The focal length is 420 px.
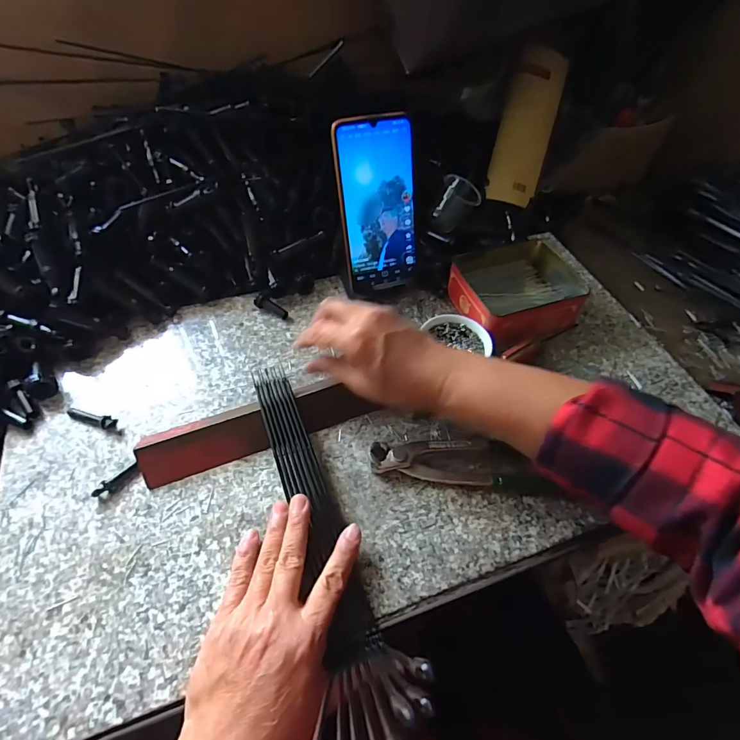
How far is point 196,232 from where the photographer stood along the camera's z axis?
0.468m

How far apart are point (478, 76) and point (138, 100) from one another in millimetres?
424

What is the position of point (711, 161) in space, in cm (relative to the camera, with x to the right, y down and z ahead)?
(51.6, -31.5, 63.9)

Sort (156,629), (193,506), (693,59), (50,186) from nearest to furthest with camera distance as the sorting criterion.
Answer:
(156,629), (193,506), (50,186), (693,59)

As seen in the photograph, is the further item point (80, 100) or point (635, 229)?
point (635, 229)

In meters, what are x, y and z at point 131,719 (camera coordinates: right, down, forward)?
(-0.147, 0.215, 0.260)

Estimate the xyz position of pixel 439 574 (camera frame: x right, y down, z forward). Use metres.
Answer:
(0.052, 0.152, 0.315)

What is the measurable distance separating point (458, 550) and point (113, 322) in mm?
395

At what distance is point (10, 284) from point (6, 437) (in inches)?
5.78

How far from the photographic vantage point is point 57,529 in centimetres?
32.5

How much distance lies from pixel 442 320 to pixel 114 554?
0.348 metres

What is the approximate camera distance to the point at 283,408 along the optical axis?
361 millimetres

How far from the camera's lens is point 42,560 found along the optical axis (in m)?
0.311

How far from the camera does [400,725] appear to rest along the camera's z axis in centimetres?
42.5

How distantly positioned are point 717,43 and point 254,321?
29.77 inches

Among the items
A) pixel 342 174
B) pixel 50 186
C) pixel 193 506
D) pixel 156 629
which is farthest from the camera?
pixel 50 186

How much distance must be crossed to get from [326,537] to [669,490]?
0.745 feet

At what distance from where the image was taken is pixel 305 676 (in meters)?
0.252

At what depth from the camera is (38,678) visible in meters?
0.270

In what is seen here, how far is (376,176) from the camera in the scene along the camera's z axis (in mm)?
412

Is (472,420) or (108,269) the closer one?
(472,420)

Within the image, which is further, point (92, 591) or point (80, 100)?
point (80, 100)

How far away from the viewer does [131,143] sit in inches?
18.69
